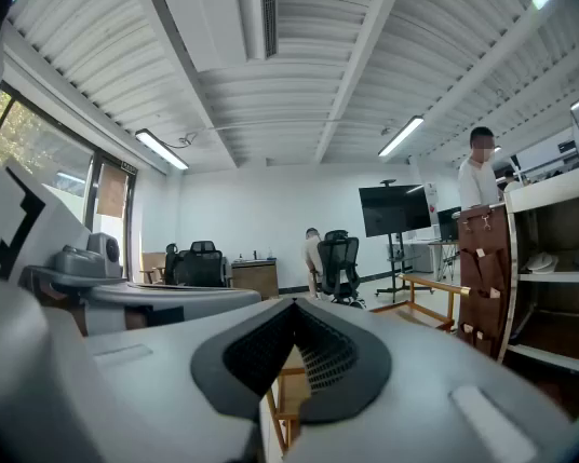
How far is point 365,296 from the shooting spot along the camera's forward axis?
2.476 m

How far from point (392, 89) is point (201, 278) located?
366.8 centimetres

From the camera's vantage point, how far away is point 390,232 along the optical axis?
2.102m

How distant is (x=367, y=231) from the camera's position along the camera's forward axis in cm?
209.3

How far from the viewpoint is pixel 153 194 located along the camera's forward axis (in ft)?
8.618

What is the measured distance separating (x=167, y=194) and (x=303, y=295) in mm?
3442

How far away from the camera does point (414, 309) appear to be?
1.906 feet

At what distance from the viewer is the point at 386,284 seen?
2786mm

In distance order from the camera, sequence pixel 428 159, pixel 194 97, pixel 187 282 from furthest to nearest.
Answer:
pixel 428 159 > pixel 187 282 > pixel 194 97

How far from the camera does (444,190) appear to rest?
10.474 feet

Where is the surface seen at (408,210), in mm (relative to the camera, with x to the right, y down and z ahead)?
(1805, -285, 2112)

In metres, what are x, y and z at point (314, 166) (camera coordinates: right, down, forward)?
(0.552, -1.410, 3.342)

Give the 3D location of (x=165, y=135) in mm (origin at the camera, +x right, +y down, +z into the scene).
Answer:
(-2042, -1530, 2023)

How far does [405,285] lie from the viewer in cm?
217.6

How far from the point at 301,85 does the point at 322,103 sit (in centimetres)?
43.8

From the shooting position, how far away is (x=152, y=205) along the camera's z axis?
259.8cm

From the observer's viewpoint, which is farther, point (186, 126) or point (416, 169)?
point (416, 169)

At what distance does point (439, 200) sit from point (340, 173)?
8.901 ft

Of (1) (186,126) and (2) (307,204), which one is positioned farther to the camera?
(2) (307,204)

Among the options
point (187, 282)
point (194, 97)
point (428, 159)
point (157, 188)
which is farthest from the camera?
point (428, 159)

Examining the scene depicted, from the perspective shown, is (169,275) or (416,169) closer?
(169,275)

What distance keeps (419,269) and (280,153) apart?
3.939m

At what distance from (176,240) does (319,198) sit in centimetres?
307.4
